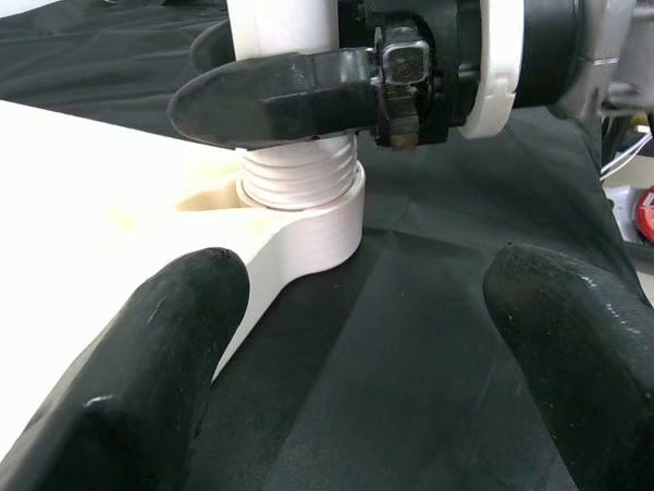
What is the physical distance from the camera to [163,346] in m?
0.065

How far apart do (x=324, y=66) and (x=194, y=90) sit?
0.041 metres

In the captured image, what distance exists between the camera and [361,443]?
158 millimetres

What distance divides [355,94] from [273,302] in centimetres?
11.2

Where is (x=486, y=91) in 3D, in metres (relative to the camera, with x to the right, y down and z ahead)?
(0.048, -0.046, 0.132)

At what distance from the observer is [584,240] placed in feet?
0.723

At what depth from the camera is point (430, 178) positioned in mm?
269

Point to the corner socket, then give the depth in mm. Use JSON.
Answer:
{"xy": [311, 234], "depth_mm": 196}

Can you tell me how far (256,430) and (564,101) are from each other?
0.157 m

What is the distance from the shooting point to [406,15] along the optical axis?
0.126m

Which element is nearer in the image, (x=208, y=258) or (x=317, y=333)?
(x=208, y=258)

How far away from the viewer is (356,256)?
8.90 inches

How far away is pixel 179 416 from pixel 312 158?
120 millimetres

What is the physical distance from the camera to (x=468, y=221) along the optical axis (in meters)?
0.238

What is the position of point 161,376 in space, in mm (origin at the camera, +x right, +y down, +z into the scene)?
(-23, 18, 62)

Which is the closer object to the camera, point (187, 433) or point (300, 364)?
point (187, 433)

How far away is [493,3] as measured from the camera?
121 mm

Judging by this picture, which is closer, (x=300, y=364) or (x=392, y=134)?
(x=392, y=134)
